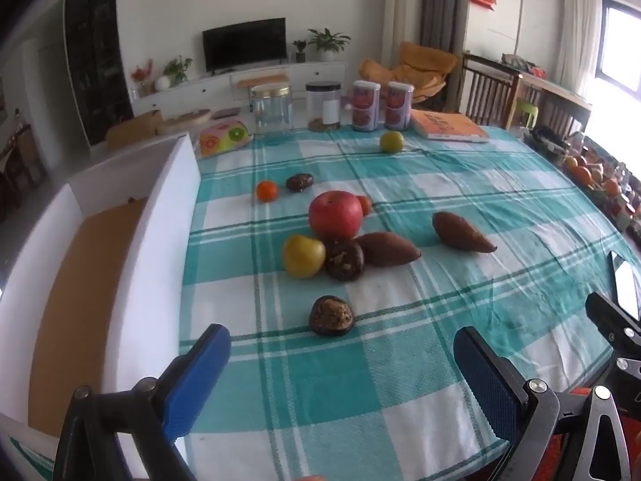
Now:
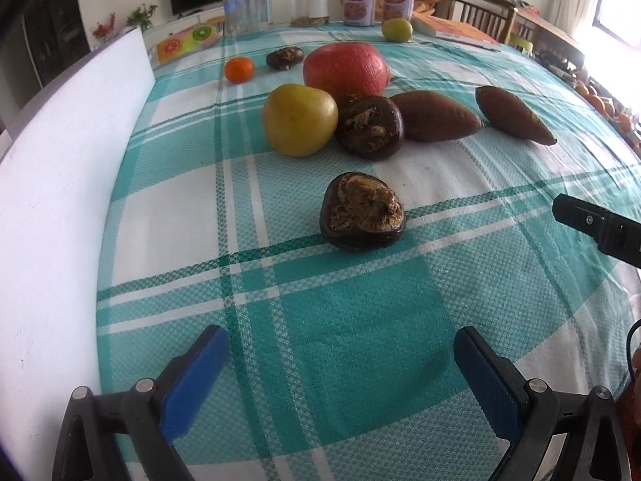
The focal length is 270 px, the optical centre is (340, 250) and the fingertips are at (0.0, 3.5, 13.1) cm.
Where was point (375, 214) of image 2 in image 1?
[334, 321]
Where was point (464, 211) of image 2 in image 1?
[394, 315]
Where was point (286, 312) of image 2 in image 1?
[289, 363]
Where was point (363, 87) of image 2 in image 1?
[343, 232]
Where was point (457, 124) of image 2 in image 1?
[402, 256]
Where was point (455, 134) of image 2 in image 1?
[400, 263]
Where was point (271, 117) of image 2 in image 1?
[287, 257]
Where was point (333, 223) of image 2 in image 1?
[315, 323]
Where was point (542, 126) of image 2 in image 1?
[482, 241]
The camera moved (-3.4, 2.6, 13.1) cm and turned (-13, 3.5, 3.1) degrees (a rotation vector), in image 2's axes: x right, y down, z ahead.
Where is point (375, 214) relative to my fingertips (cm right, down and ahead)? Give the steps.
Match in image 1: (334, 321)
Lens distortion: small
Corrected for the turn = (334, 321) rotated by (13, -3.5, -3.1) degrees = (320, 259)
Parallax in x = 320 - 375 = -55 px
Pixels from centre = 320 - 340 = -20 px
Depth = (focal length * move right - pixels from centre * move ahead) / parallax = (270 * (-3.4) - (-20) * 13.1) / (-55) = (-918 - (-262)) / (-55) = -656 / (-55) = 11.9 cm
Right of the camera = (x - centre x) * depth / focal length = (375 - 340) * 11.9 / 270 = 1.5 cm
Down from the camera = (y - centre y) * depth / focal length = (214 - 250) * 11.9 / 270 = -1.6 cm
From the fingertips = (right, down, depth) - fingertips = (1.5, -1.6, 11.9) - (0.0, 3.5, 13.1) = (1.5, -5.1, -1.2) cm
Would closing now pinch that exact spot? no
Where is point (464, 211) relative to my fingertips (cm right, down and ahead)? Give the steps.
Match in image 1: (394, 315)
Lens distortion: too large to triangulate
Depth by eye ~ 15.1 cm
Right of the camera ~ 7.6 cm
Down from the camera ~ -2.4 cm
From the fingertips = (right, down, depth) - fingertips = (7.6, -2.4, 15.1) - (0.0, 3.5, 13.1) = (7.6, -5.9, 2.0) cm
Would closing now pinch that exact spot? no
